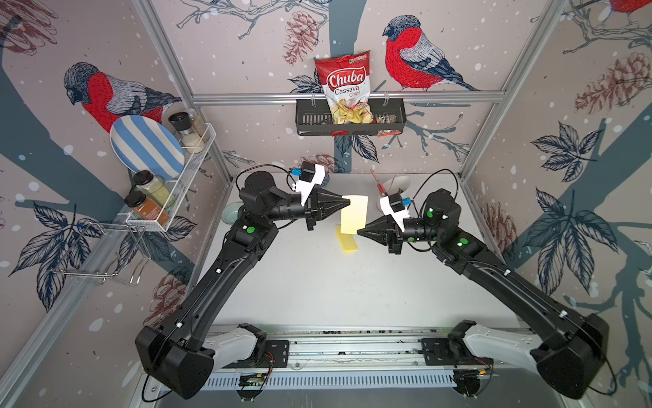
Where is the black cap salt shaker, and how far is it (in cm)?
(193, 145), 84.7 cm
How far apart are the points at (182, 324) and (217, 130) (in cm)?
88.2
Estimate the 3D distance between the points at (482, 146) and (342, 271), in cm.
83.8
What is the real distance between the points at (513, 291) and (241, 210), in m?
0.555
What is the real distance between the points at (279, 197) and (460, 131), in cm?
97.4
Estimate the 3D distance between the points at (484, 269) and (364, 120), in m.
0.617
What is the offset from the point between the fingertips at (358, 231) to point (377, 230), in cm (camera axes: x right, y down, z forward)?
4.2, -0.5, -3.0
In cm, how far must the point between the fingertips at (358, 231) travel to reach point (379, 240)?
5.9
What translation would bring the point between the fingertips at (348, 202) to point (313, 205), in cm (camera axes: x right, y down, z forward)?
-7.7, 0.5, -4.8
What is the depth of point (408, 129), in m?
1.111
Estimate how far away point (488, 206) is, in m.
1.098
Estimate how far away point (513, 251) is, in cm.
94.7
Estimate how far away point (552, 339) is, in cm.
41.6
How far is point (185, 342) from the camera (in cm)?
38.6
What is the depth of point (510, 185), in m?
0.947
